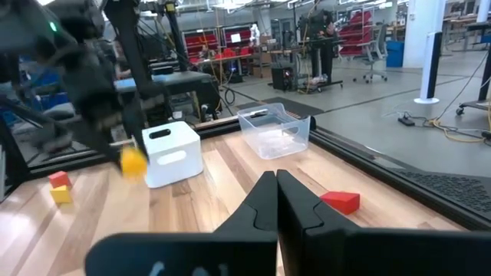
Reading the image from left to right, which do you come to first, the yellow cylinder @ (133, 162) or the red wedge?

the yellow cylinder

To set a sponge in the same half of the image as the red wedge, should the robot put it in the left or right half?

right

